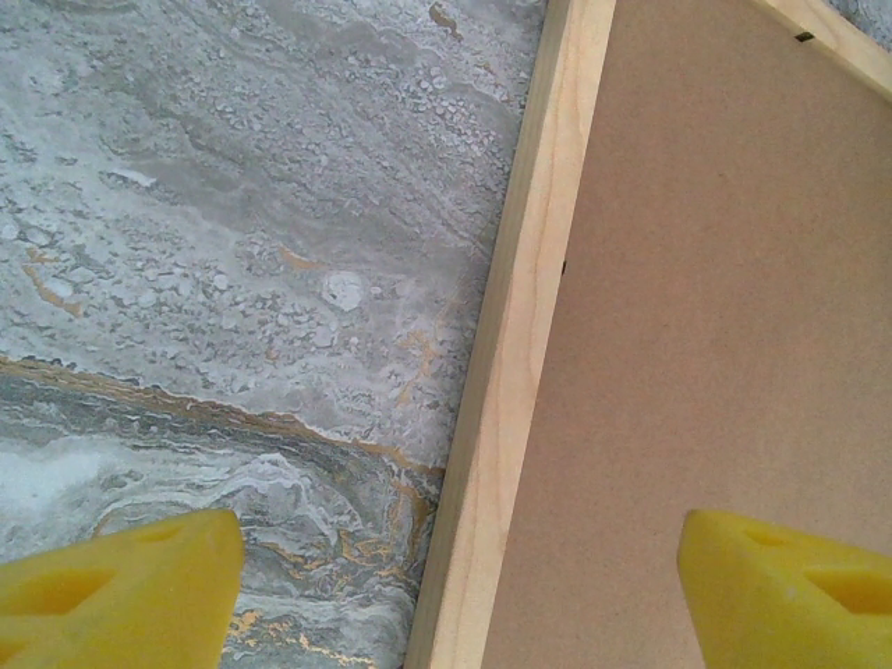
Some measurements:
To grasp the brown board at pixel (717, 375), the jaws have to slide right.
The brown board lies ahead of the gripper tips, along the gripper axis, by 9.6 cm.
